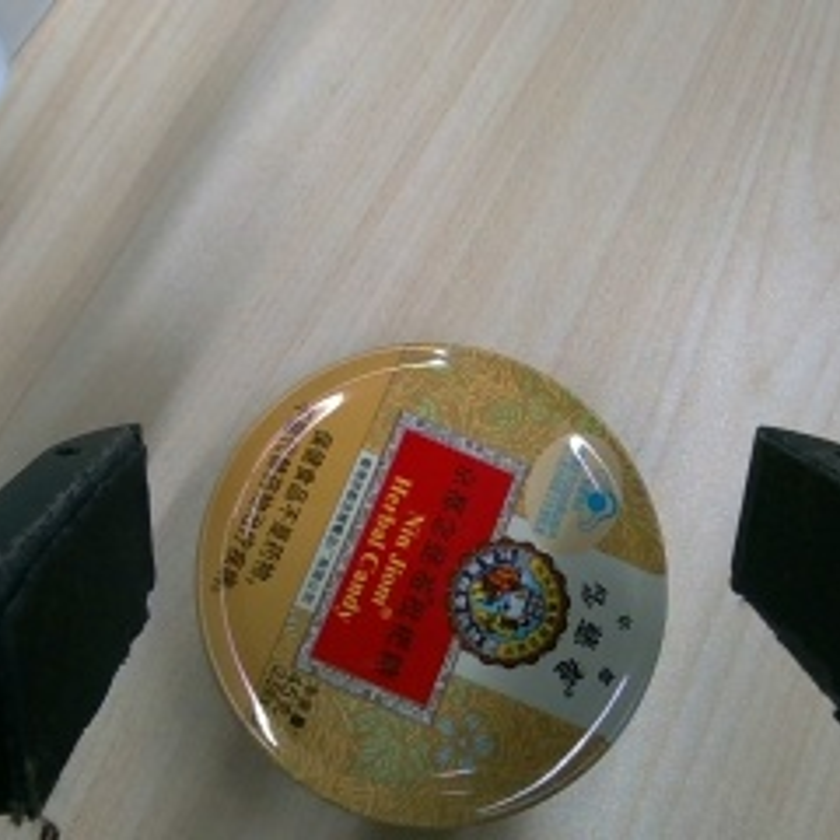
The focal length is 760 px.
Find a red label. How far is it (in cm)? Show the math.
Location: (386, 638)
Opposite edges: (368, 679), (462, 453)
Apparent span = sqrt((462 - 368)^2 + (679 - 453)^2) = 245 px
True span: about 3.6 cm
Depth = focal length * true span / apparent span = 760 * 3.6 / 245 = 11.2 cm
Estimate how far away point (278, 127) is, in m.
0.15
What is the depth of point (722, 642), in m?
0.14
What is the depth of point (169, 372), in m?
0.14
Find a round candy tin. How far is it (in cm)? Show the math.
Location: (432, 565)
Opposite edges: (201, 586), (663, 586)
Apparent span = 663 - 201 = 462 px
True span: about 6.9 cm
Depth = focal length * true span / apparent span = 760 * 6.9 / 462 = 11.4 cm
